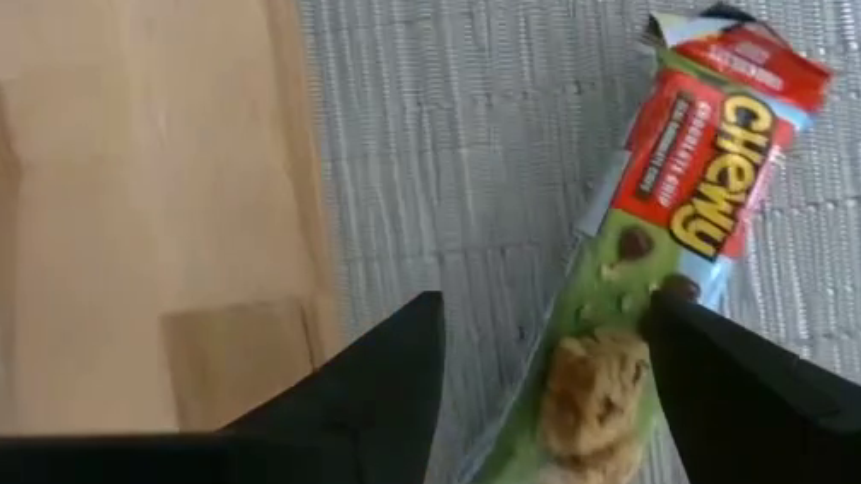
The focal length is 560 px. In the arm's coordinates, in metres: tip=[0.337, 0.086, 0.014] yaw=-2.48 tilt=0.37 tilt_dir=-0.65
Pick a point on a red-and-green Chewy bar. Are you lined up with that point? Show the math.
Red-and-green Chewy bar: pixel (665, 257)
Spot straight below the gripper: (544, 303)
Gap right in the image ~ 0.024 m
Gap up in the image ~ 0.010 m
Image right, in the arm's axes = (cos(yaw), sin(yaw)) = (cos(-2.48), sin(-2.48)) = (-0.789, -0.614)
Image up, in the arm's axes = (-sin(yaw), cos(yaw)) = (0.614, -0.789)
Move = gap right * image right + gap up * image up = 0.024 * (-0.789, -0.614) + 0.010 * (0.614, -0.789) = (-0.013, -0.023) m
Target = tip + move = (0.337, 0.086) + (-0.013, -0.023) = (0.324, 0.063) m
Distance to move = sqrt((-0.013)**2 + (-0.023)**2) = 0.026 m
Lined up (within 0.02 m)? 0.026 >= 0.02, so no
